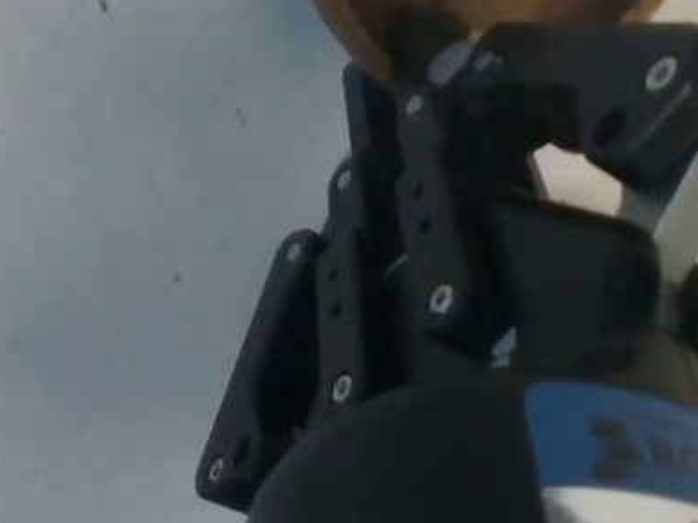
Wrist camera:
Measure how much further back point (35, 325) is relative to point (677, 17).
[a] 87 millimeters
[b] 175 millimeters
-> a
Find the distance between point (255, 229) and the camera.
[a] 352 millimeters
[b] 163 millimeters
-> a
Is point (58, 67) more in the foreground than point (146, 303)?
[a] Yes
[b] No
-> a
